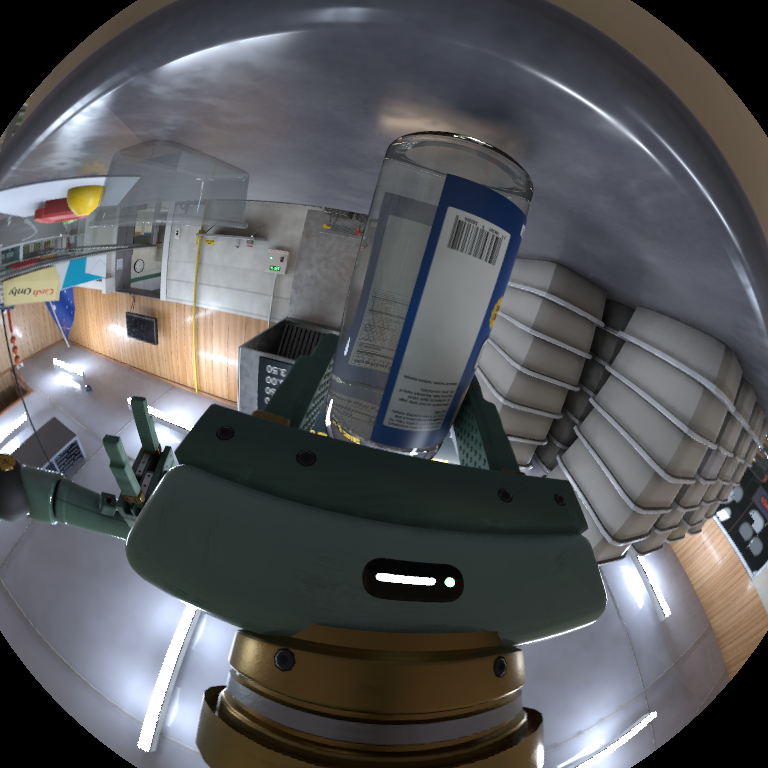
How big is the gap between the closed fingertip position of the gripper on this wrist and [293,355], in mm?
2411

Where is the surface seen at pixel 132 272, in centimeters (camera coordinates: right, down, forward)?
(-536.2, -237.7, 376.8)

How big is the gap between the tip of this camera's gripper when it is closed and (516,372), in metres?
0.23

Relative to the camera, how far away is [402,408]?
105 mm

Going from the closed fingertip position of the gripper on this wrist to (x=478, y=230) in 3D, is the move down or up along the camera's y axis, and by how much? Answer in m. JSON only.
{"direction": "up", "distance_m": 0.040}

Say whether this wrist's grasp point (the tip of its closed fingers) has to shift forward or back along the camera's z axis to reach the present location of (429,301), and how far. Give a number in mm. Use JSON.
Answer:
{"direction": "back", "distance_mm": 65}

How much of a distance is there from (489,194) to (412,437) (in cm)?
9.7

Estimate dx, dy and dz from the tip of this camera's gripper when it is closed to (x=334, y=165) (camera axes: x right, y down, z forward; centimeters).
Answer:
(-4.6, -15.8, 1.0)

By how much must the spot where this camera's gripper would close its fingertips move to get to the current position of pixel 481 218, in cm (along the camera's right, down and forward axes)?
(2.4, -4.4, -7.8)

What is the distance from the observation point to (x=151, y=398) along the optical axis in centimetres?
229.7

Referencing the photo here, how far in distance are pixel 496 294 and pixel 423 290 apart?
0.099ft

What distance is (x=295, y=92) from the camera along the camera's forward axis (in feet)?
0.20

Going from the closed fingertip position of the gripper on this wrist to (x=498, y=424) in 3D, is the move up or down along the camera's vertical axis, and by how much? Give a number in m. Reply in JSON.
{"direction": "down", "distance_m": 0.027}

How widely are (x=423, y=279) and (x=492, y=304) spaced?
30 millimetres

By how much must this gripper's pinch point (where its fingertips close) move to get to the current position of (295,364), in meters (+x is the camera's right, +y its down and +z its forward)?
(-0.044, 0.002, -0.042)

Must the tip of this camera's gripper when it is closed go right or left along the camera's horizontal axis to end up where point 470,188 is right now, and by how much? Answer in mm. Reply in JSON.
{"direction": "right", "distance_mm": 20}

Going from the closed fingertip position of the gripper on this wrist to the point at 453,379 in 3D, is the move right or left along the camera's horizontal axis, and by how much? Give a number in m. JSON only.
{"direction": "right", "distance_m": 0.019}

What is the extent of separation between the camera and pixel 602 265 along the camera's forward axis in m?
0.18

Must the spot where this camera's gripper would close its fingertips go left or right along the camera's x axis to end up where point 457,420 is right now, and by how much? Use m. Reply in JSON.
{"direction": "right", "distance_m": 0.028}

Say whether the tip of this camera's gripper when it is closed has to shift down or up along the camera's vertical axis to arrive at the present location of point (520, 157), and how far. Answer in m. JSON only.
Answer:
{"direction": "up", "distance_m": 0.089}
